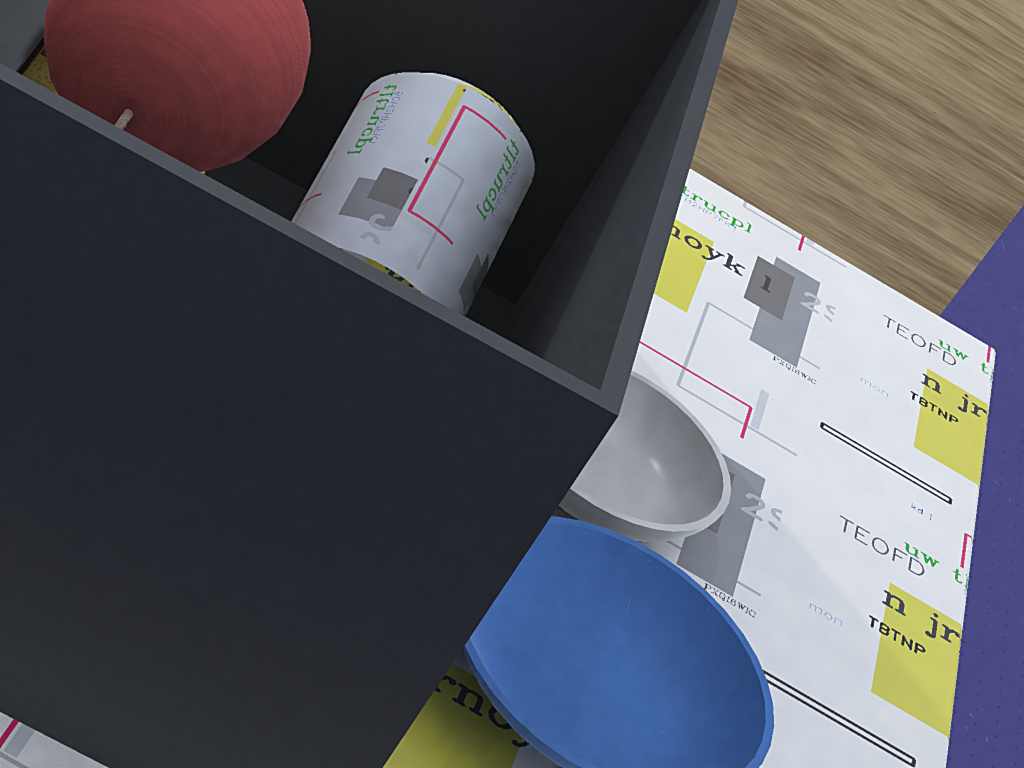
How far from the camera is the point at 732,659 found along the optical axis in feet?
2.230

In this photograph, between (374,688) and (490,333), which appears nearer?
(490,333)

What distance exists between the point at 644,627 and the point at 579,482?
69mm

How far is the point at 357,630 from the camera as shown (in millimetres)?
516

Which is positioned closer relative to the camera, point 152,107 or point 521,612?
point 152,107

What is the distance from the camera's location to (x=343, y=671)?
0.523 meters

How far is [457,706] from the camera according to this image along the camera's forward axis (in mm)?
634

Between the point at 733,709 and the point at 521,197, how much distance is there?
175 mm

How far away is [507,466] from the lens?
48.2cm

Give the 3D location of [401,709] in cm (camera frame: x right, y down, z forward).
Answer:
(-2.7, 8.0, 52.6)

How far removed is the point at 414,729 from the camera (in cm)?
61.8

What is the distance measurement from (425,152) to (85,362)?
191 mm

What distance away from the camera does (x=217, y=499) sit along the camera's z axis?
0.503m

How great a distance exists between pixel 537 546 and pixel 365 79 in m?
0.193

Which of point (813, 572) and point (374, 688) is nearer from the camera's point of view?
point (374, 688)

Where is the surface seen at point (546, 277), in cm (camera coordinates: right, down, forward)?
(1.2, -3.7, 74.2)

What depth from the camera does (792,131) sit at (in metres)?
1.142
